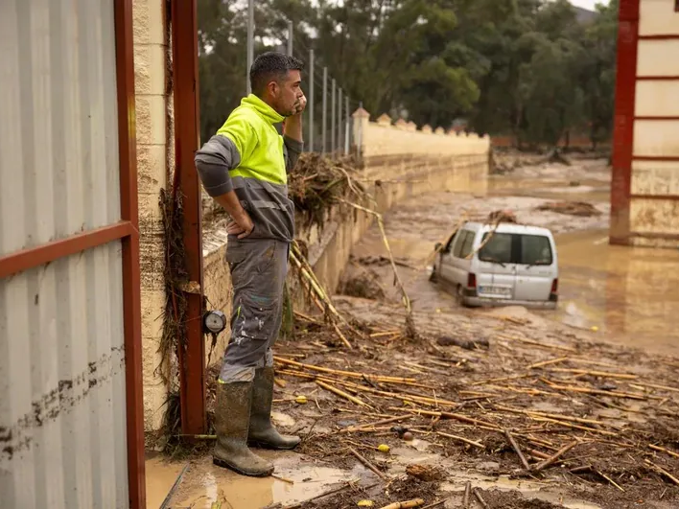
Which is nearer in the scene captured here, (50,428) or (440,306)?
(50,428)

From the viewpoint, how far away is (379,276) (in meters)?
16.5

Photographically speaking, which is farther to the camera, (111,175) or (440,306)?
(440,306)

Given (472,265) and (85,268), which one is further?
(472,265)

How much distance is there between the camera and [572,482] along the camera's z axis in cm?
457

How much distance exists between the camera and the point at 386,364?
7196 mm

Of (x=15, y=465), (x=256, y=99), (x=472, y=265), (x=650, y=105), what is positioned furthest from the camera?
(x=650, y=105)

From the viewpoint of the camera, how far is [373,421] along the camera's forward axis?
5467 millimetres

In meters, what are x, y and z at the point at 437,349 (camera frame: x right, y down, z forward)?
(0.97, 0.93, 8.13)

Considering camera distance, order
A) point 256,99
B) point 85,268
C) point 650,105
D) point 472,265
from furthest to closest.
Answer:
point 650,105, point 472,265, point 256,99, point 85,268

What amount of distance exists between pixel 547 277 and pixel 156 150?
10364 millimetres

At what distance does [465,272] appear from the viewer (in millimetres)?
13921

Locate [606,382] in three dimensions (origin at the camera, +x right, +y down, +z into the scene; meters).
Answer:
(2.49, 1.20, 7.69)

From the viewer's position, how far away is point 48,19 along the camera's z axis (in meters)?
2.59

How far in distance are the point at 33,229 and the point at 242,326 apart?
1.89m

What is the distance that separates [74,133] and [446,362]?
5.45m

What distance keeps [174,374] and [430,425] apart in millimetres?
1729

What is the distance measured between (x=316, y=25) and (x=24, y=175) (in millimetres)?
46094

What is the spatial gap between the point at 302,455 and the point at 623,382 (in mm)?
4140

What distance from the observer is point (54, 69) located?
2.63m

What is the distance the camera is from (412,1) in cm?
4859

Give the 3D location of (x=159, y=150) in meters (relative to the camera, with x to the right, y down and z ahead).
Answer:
(-0.99, -0.57, 4.55)

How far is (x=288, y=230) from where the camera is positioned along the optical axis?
441cm
